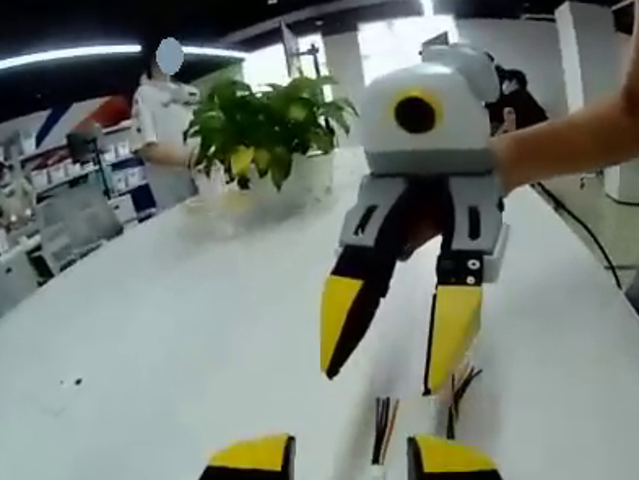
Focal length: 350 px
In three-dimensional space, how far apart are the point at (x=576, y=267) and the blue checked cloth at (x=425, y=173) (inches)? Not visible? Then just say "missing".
missing
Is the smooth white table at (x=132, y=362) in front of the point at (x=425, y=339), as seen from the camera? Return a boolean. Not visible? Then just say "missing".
False
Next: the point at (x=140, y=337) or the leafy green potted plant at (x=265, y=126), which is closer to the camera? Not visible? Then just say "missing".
The point at (x=140, y=337), I think.
